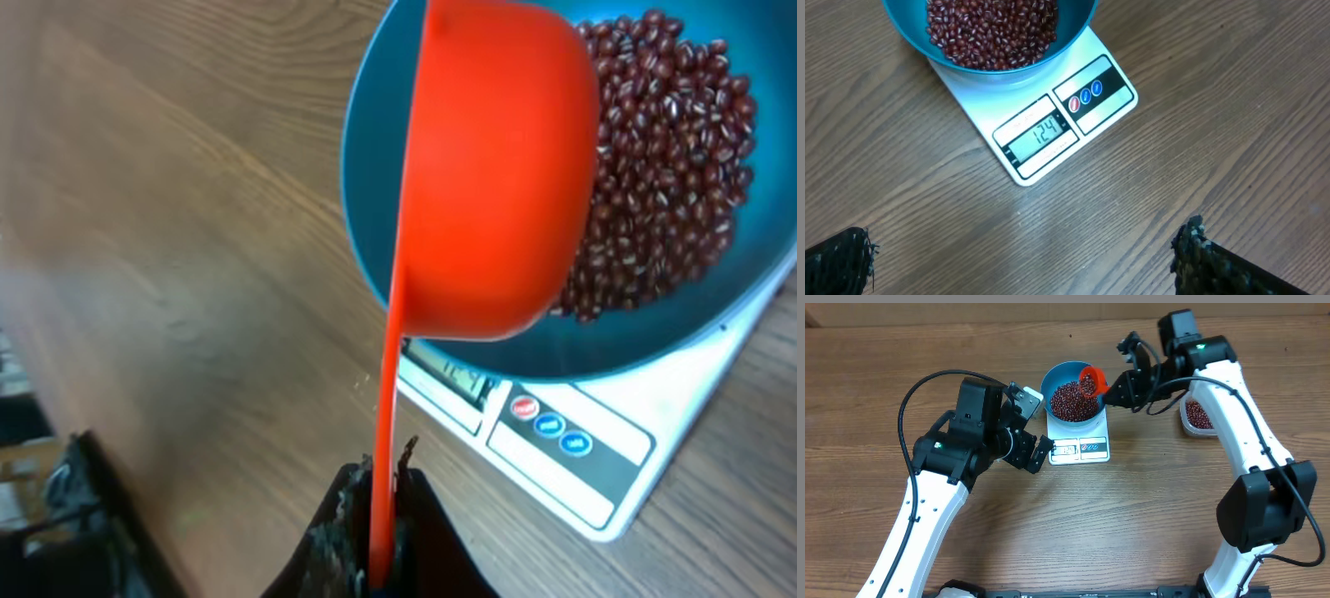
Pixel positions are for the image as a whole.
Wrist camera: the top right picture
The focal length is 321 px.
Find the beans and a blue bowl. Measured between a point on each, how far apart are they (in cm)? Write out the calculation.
Beans: pixel (994, 10), depth ≈ 28.0 cm
Blue bowl: pixel (902, 0), depth ≈ 25.4 cm
Difference across the image ≈ 7.0 cm
Depth difference = 28.0 - 25.4 = 2.6 cm
Distance = √(difference across the image² + depth difference²) = √(7.0² + 2.6²) = 7.5 cm
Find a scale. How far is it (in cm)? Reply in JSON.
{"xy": [1113, 80], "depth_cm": 31.9}
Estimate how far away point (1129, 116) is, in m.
0.333
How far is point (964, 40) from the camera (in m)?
0.277
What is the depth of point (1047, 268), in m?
0.300
